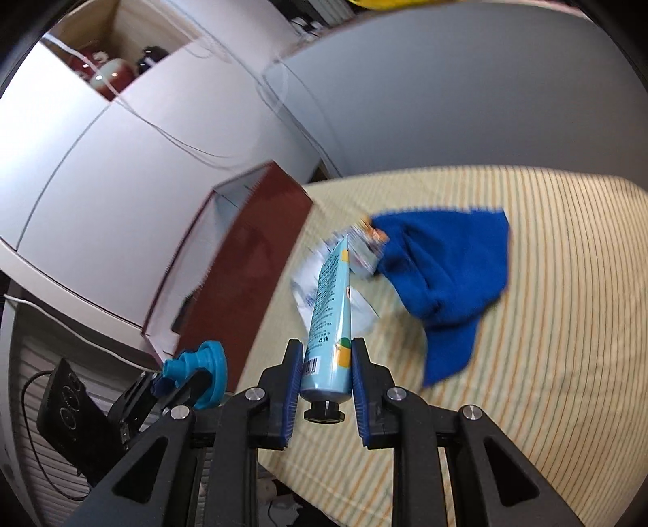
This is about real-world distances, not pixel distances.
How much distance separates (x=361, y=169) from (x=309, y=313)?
564 mm

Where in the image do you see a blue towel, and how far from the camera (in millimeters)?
(450, 264), 205 millimeters

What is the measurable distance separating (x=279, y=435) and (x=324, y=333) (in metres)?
0.058

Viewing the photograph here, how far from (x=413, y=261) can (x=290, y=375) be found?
0.569ft

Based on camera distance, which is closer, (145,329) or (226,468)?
(226,468)

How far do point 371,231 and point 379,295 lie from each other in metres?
0.068

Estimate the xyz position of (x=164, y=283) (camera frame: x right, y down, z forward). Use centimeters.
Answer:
(-28.5, 0.3, 37.7)

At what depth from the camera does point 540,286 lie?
162 millimetres

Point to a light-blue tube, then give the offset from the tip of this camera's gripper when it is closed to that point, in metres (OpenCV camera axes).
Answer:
(330,320), offset (0.001, -0.018, -0.009)

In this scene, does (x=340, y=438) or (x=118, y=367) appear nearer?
(x=340, y=438)

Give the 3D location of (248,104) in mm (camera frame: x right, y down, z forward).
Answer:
(-187, -429, 476)

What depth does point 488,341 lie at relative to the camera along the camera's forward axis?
17.3 cm

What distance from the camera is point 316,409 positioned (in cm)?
10.2

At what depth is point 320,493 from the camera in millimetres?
181

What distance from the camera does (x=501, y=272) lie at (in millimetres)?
179

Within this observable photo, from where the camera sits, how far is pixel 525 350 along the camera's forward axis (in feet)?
0.494

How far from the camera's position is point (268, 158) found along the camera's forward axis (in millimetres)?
558

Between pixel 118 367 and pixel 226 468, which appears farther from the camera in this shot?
pixel 118 367

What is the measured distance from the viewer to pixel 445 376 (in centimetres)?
17.9
